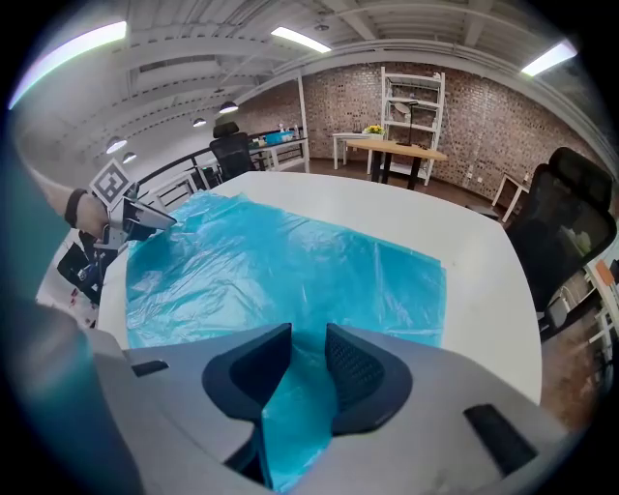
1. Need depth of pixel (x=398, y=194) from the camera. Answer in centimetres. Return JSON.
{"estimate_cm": 26.8}
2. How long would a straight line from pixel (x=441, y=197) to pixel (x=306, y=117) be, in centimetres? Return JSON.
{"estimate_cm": 373.5}
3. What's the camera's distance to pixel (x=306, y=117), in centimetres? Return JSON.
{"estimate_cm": 309.2}
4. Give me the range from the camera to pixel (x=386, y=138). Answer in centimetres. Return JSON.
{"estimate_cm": 244.4}
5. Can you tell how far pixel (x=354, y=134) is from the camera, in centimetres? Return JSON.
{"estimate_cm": 231.5}
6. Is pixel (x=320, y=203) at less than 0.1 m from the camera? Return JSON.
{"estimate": false}
